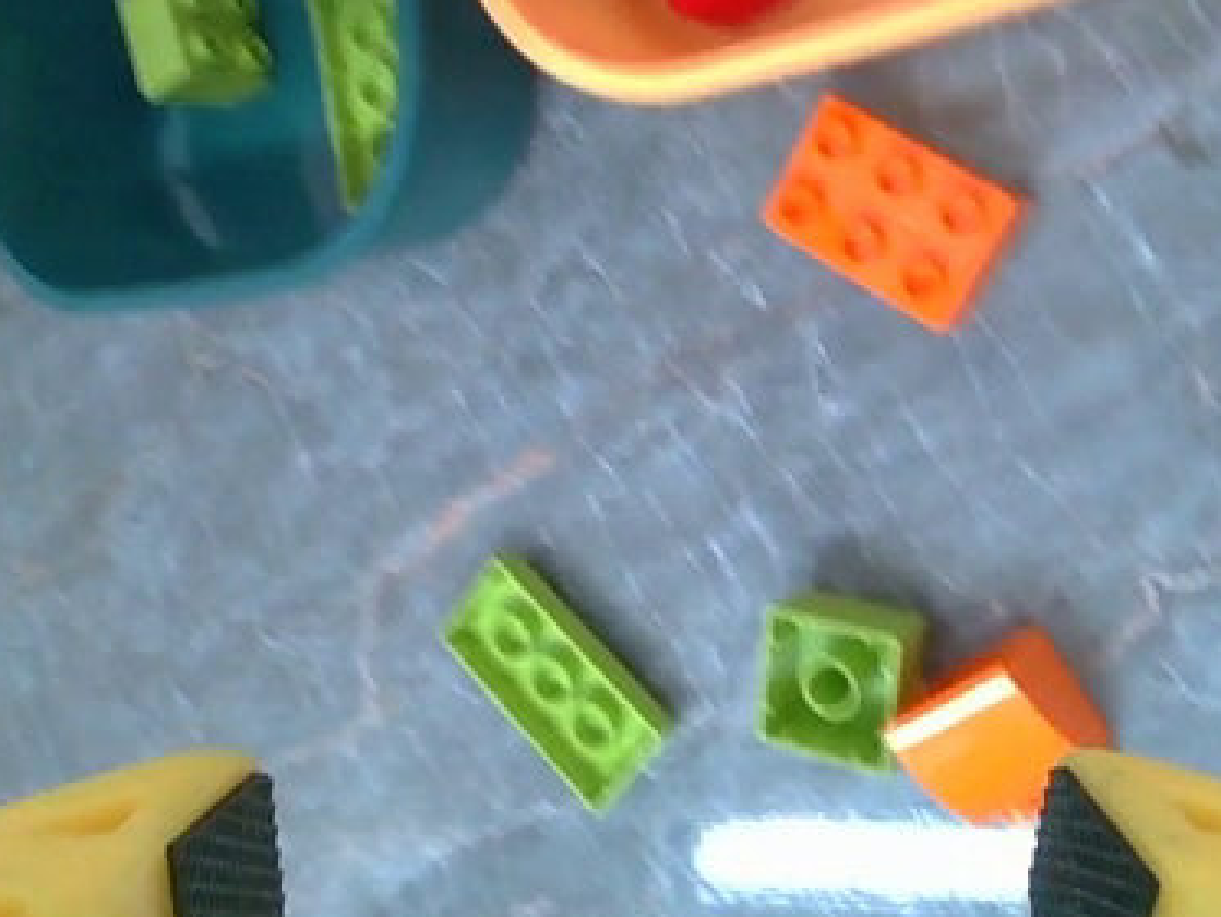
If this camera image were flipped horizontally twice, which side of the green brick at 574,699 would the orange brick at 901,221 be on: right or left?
right

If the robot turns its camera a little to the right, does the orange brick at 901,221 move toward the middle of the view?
yes

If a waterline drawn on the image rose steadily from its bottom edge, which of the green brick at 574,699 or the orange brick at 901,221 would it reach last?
the orange brick

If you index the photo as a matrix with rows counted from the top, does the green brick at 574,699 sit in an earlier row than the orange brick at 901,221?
no

